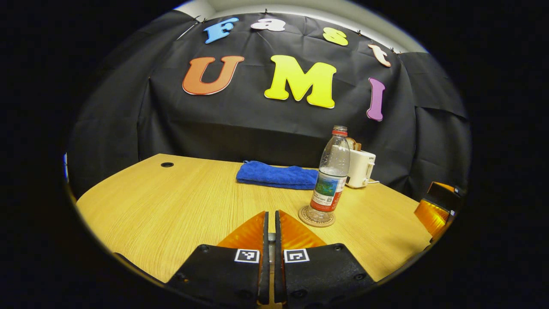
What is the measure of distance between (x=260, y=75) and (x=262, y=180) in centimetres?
53.8

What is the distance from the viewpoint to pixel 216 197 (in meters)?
0.30

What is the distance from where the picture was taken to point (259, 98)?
22.16 inches

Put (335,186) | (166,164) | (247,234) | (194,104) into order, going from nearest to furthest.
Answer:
(247,234), (335,186), (166,164), (194,104)

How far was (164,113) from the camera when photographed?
0.49 meters

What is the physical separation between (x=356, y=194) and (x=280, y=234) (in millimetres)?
434

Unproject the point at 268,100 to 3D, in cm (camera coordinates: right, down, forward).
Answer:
(-1.9, -28.9, 56.8)

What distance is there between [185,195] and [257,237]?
271 millimetres

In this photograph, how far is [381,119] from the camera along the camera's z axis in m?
0.61

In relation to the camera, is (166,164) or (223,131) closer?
(166,164)

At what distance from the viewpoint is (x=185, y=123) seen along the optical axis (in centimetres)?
53.2

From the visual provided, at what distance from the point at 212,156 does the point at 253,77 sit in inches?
18.39

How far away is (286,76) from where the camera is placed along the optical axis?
1.803 ft

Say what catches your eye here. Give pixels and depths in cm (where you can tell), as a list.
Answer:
- round coaster [316, 223]: 24.4 cm
- folded blue cloth [276, 174]: 45.7 cm
- water bottle [332, 174]
- wooden worktop [171, 201]: 22.8 cm

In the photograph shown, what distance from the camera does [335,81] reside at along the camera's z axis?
0.56 m

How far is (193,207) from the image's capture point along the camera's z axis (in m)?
0.24

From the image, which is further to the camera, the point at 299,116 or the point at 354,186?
the point at 299,116

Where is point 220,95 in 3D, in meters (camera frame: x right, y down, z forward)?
(-0.237, -0.316, 0.538)
